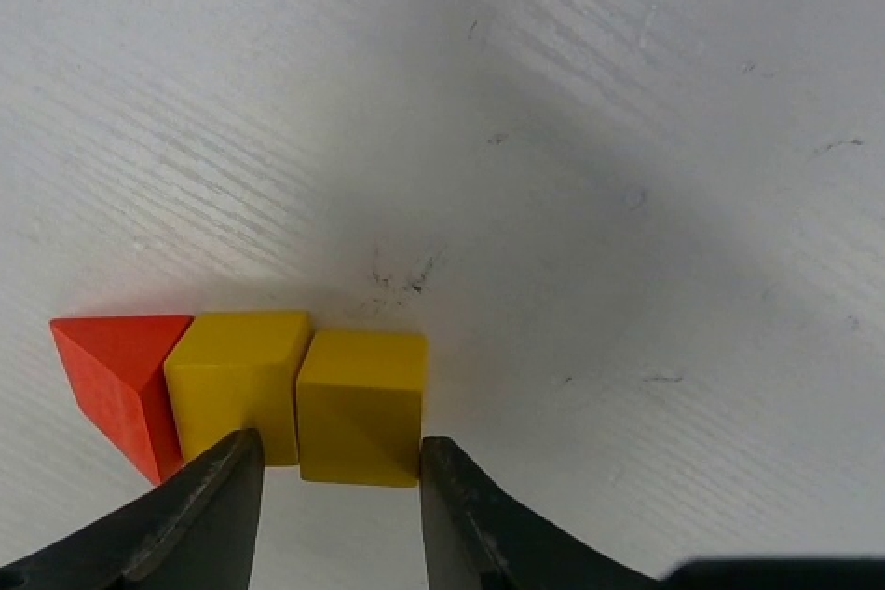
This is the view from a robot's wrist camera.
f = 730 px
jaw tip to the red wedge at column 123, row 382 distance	4cm
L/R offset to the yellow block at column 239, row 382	2cm left
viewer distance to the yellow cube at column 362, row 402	14cm
